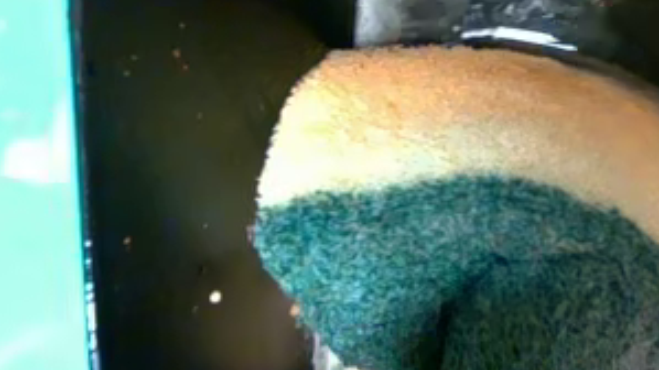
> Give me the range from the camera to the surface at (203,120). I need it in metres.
About 0.070 m.
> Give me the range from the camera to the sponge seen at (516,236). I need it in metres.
About 0.074 m.
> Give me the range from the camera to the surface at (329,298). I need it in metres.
About 0.083 m.
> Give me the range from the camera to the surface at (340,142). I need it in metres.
About 0.079 m.
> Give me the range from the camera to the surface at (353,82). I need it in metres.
About 0.081 m.
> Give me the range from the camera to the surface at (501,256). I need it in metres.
About 0.075 m.
